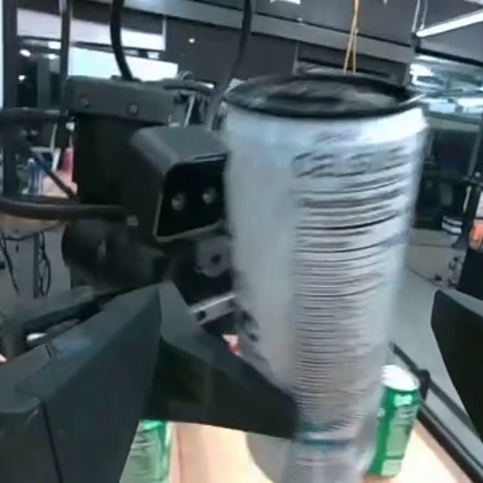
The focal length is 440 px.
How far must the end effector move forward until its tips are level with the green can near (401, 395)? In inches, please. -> approx. 12.1in
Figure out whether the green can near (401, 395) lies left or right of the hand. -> right
